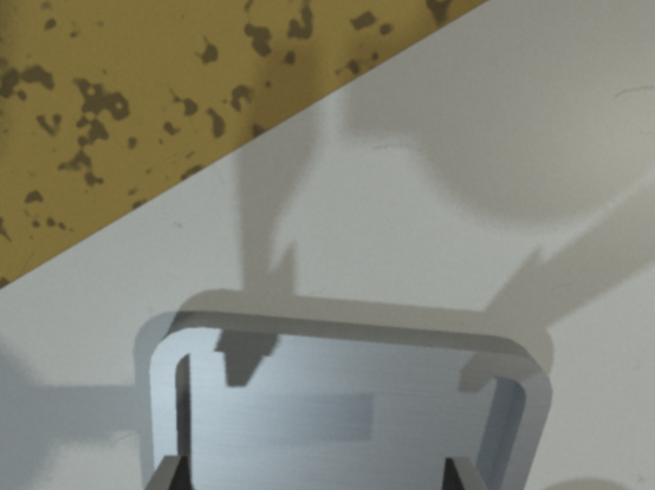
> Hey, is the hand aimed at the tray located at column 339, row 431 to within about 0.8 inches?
yep
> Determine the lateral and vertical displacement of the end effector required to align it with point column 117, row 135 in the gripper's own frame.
2.0 inches to the left, 3.2 inches up
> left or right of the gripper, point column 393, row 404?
right
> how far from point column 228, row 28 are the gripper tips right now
4.4 inches
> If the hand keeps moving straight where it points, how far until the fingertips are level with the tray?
1.1 inches
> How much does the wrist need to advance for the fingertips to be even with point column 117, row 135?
1.2 inches
